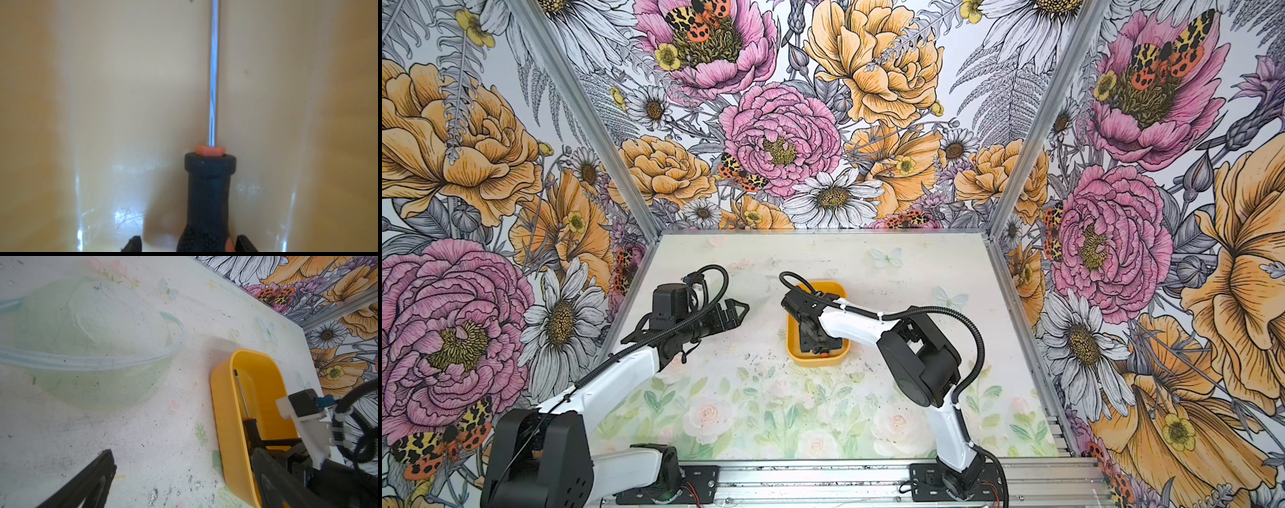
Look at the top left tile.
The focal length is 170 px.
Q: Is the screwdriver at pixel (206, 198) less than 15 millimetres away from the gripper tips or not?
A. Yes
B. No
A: B
